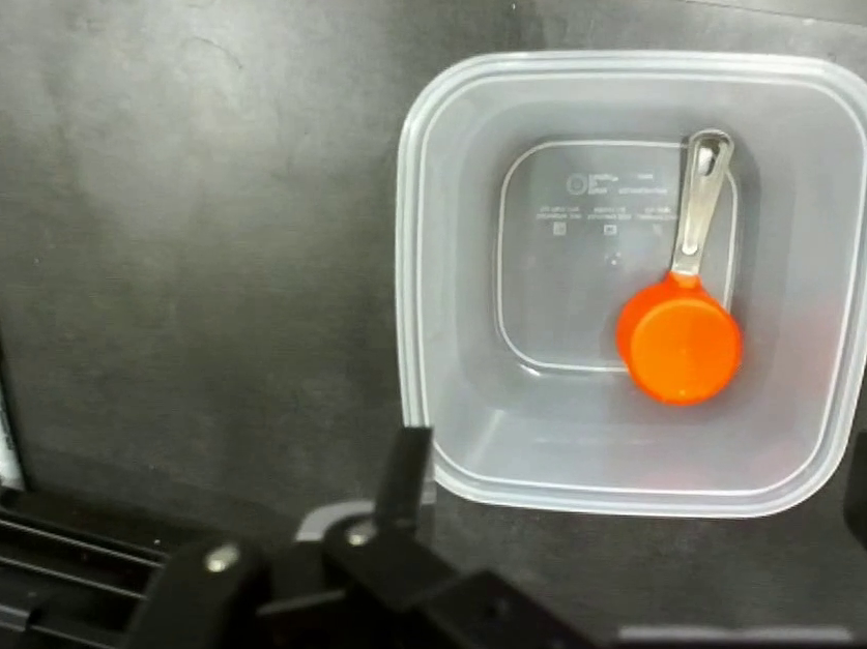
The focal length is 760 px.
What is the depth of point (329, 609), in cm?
10.9
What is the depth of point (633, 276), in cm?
36.9
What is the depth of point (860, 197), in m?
0.27
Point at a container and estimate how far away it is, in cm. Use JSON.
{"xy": [547, 130], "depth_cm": 35.2}
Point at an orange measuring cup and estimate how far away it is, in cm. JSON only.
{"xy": [675, 332], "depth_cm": 33.7}
